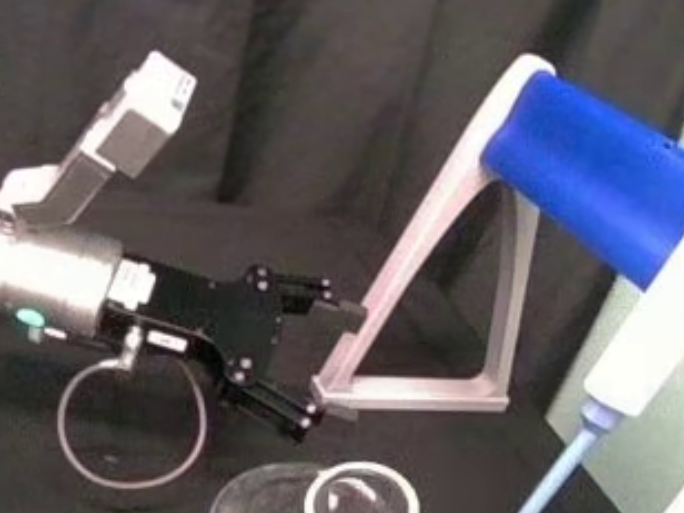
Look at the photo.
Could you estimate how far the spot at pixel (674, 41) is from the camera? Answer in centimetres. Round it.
Approx. 96 cm
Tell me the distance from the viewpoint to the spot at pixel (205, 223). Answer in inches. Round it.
Approx. 35 in
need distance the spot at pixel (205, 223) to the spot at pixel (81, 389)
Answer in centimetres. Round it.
Approx. 34 cm
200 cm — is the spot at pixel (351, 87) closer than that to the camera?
Yep
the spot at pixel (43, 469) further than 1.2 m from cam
Nope
